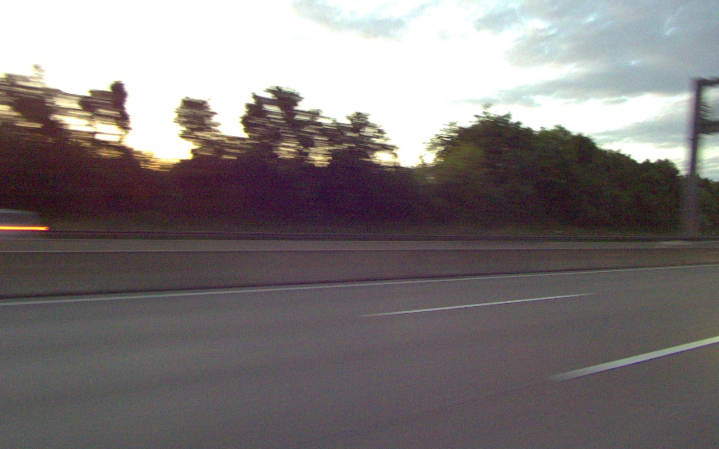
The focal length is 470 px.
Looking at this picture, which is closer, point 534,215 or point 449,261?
point 449,261

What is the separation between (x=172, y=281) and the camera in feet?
32.7

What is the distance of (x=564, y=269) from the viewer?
18.6 m

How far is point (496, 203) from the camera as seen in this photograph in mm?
57147

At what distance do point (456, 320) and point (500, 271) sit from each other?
9170 mm

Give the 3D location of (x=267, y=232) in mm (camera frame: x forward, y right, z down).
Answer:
(33317, -6623, 559)

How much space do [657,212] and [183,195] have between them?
256 feet

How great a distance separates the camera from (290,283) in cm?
1163

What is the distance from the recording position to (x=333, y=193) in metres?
43.4

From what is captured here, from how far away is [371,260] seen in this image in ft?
43.7

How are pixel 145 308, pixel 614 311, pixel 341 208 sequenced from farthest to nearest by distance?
1. pixel 341 208
2. pixel 614 311
3. pixel 145 308

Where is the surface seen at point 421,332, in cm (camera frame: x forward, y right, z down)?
(675, 87, 149)

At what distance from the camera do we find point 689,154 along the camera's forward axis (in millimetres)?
29485

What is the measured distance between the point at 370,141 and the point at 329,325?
38447 mm

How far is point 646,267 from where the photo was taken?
20329 mm

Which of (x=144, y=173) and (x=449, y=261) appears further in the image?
(x=144, y=173)

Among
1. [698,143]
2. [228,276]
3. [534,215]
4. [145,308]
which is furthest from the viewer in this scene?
[534,215]

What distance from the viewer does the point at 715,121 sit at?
93.7 ft

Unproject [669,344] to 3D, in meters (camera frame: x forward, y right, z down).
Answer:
(6.69, 4.24, 1.59)

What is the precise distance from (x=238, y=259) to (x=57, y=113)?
28.0 metres

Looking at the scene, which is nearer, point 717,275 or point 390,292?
point 390,292

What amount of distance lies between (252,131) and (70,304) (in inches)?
1309

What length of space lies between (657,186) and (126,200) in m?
81.7
